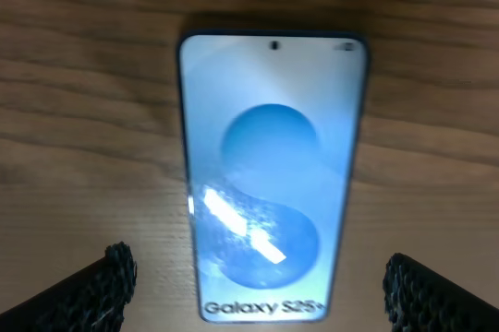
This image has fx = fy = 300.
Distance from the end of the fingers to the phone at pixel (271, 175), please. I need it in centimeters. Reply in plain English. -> The distance from the fingertips to the phone at pixel (271, 175) is 5.1 centimeters.
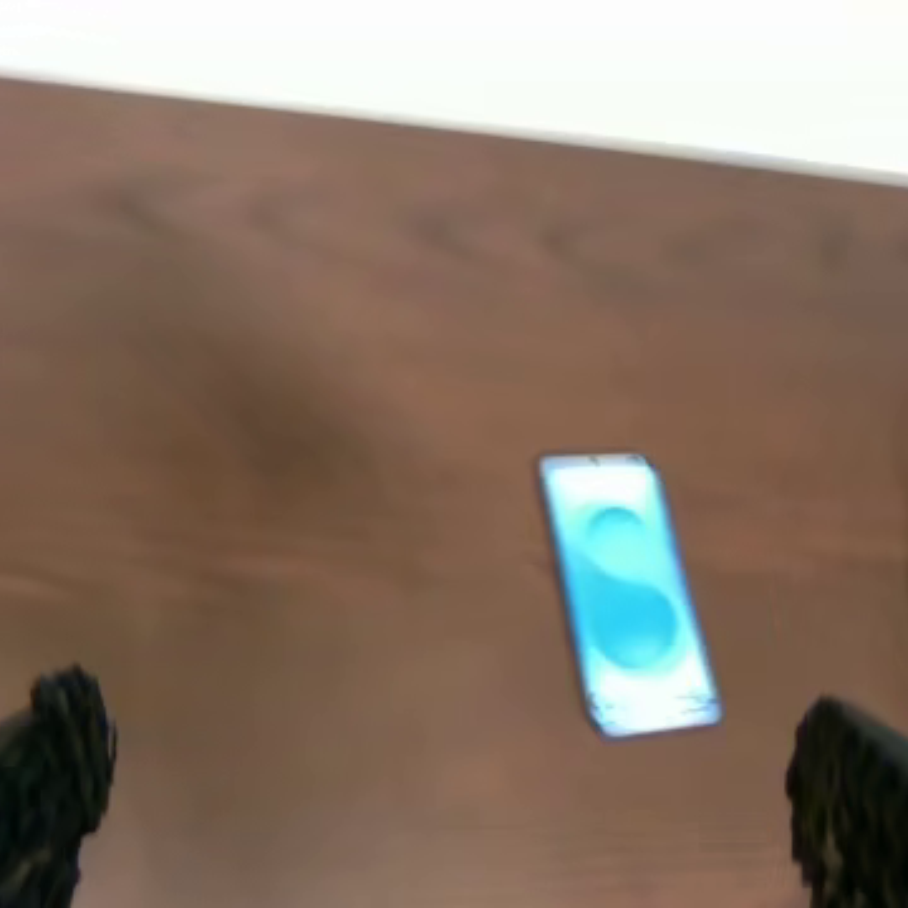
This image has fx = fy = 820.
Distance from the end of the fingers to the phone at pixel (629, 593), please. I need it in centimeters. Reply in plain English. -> The distance from the fingertips to the phone at pixel (629, 593) is 39.0 centimeters.
